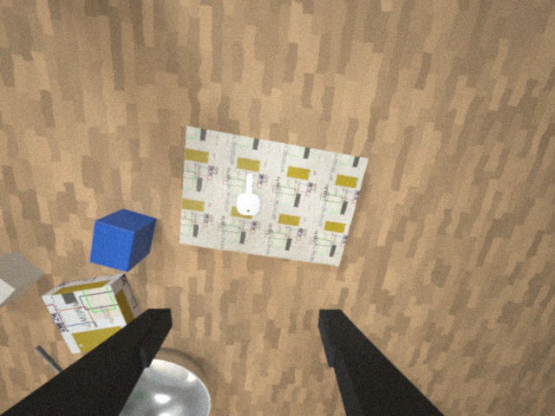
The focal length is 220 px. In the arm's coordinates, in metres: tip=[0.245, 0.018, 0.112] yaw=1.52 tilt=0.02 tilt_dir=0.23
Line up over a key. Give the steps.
Key: at (248, 199)
Spot straight below the gripper: (262, 205)
Error right in the picture ≈ -0.016 m
Error up in the picture ≈ 0.007 m
Picture right, in the arm's axes = (cos(yaw), sin(yaw)) = (cos(1.52), sin(1.52)) = (0.051, 0.999)
Picture up, in the arm's axes = (-sin(yaw), cos(yaw)) = (-0.999, 0.051)
Move = error right × picture right + error up × picture up = -0.016 × (0.051, 0.999) + 0.007 × (-0.999, 0.051) = (-0.008, -0.016) m
Goal = tip + move = (0.245, 0.018) + (-0.008, -0.016) = (0.237, 0.002) m
Length of the move = √((-0.008)² + (-0.016)²) = 0.018 m
Lined up before moving (within 0.02 m)? 0.018 < 0.02, so yes
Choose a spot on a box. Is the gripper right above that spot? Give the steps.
Box: at (91, 309)
Spot straight below the gripper: (262, 205)
Error right in the picture ≈ -0.222 m
Error up in the picture ≈ -0.141 m
Picture right, in the arm's axes = (cos(yaw), sin(yaw)) = (cos(1.52), sin(1.52)) = (0.051, 0.999)
Picture up, in the arm's axes = (-sin(yaw), cos(yaw)) = (-0.999, 0.051)
Move = error right × picture right + error up × picture up = -0.222 × (0.051, 0.999) + (-0.141) × (-0.999, 0.051) = (0.130, -0.229) m
Goal = tip + move = (0.245, 0.018) + (0.130, -0.229) = (0.375, -0.211) m
Length of the move = √(0.130² + (-0.229)²) = 0.263 m
Lined up (within 0.02 m)? 0.263 ≥ 0.02, so no
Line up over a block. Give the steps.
Block: at (121, 239)
Spot straight below the gripper: (262, 205)
Error right in the picture ≈ -0.153 m
Error up in the picture ≈ -0.033 m
Picture right, in the arm's axes = (cos(yaw), sin(yaw)) = (cos(1.52), sin(1.52)) = (0.051, 0.999)
Picture up, in the arm's axes = (-sin(yaw), cos(yaw)) = (-0.999, 0.051)
Move = error right × picture right + error up × picture up = -0.153 × (0.051, 0.999) + (-0.033) × (-0.999, 0.051) = (0.025, -0.155) m
Goal = tip + move = (0.245, 0.018) + (0.025, -0.155) = (0.270, -0.137) m
Length of the move = √(0.025² + (-0.155)²) = 0.157 m
Lined up before moving (within 0.02 m)? 0.157 ≥ 0.02, so no
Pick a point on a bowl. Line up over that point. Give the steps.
Bowl: at (171, 387)
Spot straight below the gripper: (262, 205)
Error right in the picture ≈ -0.149 m
Error up in the picture ≈ -0.315 m
Picture right, in the arm's axes = (cos(yaw), sin(yaw)) = (cos(1.52), sin(1.52)) = (0.051, 0.999)
Picture up, in the arm's axes = (-sin(yaw), cos(yaw)) = (-0.999, 0.051)
Move = error right × picture right + error up × picture up = -0.149 × (0.051, 0.999) + (-0.315) × (-0.999, 0.051) = (0.307, -0.165) m
Goal = tip + move = (0.245, 0.018) + (0.307, -0.165) = (0.552, -0.147) m
Length of the move = √(0.307² + (-0.165)²) = 0.349 m
Lined up before moving (within 0.02 m)? 0.349 ≥ 0.02, so no
